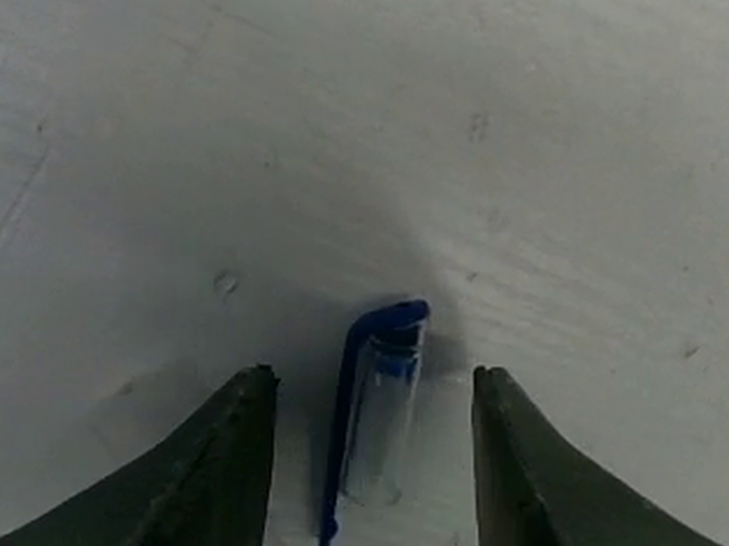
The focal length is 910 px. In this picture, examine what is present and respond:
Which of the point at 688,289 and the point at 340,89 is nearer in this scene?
the point at 340,89

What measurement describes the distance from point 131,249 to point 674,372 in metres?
0.100

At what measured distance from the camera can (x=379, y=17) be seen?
0.448ft

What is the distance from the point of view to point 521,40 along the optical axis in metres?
0.141

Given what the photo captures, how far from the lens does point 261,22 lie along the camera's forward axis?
5.28 inches

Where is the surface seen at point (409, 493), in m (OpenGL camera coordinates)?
(0.009, -0.040, -0.166)

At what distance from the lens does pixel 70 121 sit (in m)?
0.135

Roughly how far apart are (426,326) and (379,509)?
3.7 centimetres

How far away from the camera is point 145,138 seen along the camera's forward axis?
0.451 feet

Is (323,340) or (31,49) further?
(323,340)

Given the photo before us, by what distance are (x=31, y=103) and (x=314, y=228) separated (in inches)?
1.79

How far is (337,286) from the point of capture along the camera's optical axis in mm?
150

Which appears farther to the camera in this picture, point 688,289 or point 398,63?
point 688,289

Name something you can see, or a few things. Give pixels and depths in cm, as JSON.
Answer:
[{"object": "small blue plastic cap", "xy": [370, 428], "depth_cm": 15.9}]

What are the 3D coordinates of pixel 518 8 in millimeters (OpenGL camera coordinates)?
(24, 42, -139)

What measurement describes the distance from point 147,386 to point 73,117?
4.5 centimetres

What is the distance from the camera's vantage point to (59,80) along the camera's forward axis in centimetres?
13.3

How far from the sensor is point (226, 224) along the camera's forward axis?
0.471ft
